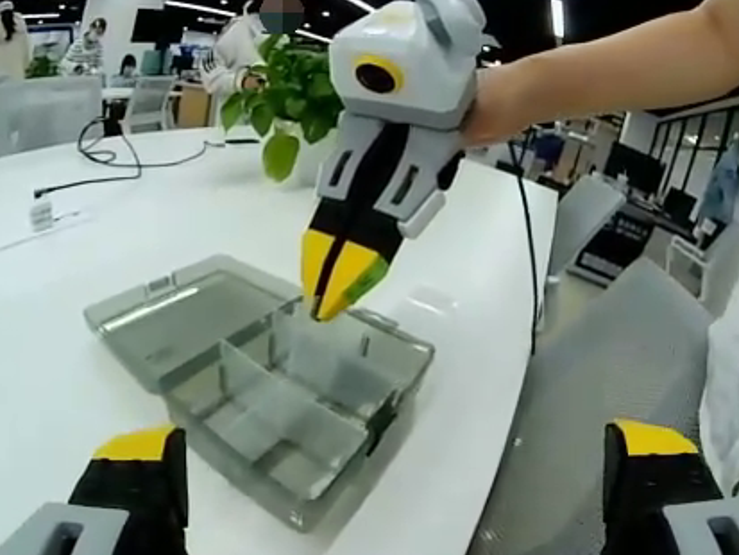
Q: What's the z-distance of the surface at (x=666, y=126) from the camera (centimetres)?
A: 404.7
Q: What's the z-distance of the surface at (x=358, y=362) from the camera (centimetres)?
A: 31.6
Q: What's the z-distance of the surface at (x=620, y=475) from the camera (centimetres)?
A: 7.1
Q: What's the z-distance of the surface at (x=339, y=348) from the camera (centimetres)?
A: 32.3
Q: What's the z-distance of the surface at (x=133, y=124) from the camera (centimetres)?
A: 228.8
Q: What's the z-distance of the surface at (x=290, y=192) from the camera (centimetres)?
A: 70.7
